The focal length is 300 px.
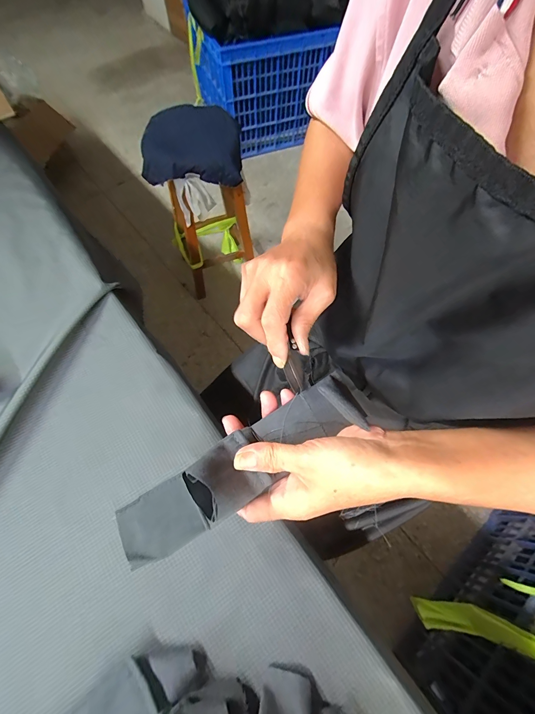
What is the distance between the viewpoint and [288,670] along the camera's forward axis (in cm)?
24.3

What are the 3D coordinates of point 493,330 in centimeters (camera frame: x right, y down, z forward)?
(12.7, -1.5, 16.7)

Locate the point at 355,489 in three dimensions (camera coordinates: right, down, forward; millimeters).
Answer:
(53, 80, 180)

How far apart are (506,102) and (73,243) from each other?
0.503m

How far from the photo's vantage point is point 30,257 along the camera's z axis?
1.489 ft

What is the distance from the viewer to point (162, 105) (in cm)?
220.9

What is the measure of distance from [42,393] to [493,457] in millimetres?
431

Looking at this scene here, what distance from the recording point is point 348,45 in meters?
0.248

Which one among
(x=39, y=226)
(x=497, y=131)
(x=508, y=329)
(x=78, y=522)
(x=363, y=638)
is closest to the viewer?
(x=497, y=131)

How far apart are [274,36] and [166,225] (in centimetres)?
94.3

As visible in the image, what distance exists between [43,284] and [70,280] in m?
0.055

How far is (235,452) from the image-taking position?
21.5 cm

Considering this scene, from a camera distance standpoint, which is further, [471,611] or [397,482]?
[471,611]

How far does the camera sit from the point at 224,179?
85.6 centimetres

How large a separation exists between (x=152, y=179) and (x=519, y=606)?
1441 mm

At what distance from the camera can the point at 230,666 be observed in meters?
0.248

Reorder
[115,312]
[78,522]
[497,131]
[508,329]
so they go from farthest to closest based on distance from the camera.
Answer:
[115,312], [78,522], [508,329], [497,131]

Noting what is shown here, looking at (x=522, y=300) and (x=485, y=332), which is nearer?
(x=522, y=300)

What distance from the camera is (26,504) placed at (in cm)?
30.5

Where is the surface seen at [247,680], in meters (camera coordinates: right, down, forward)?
(-0.017, 0.265, 0.243)

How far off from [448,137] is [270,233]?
1518 millimetres

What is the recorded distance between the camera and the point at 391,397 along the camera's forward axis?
29.0cm

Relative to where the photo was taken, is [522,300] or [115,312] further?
[115,312]
